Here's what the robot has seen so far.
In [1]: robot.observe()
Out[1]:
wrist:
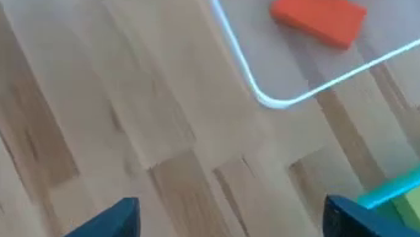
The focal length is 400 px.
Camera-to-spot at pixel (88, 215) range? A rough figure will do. 29 centimetres
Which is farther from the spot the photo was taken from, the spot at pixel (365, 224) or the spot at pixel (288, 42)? the spot at pixel (288, 42)
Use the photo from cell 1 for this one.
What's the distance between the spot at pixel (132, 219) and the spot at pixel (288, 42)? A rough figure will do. 24 centimetres
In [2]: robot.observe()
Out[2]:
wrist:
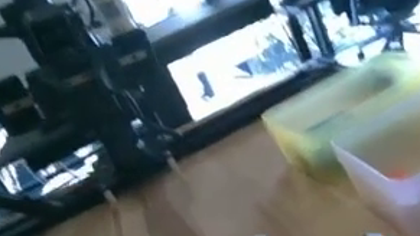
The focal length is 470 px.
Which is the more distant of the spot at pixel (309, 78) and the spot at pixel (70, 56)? the spot at pixel (309, 78)
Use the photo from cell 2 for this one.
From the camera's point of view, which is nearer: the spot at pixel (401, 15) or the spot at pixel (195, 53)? the spot at pixel (195, 53)
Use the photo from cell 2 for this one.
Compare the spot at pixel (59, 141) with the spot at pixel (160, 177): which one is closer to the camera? the spot at pixel (59, 141)
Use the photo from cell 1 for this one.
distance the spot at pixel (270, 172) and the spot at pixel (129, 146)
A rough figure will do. 11 centimetres
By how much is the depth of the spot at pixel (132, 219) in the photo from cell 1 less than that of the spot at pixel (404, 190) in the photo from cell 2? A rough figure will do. 21 centimetres
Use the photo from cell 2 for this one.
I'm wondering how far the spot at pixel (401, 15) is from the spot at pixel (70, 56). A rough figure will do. 212 centimetres
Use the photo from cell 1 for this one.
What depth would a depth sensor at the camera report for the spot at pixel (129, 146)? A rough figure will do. 30 centimetres
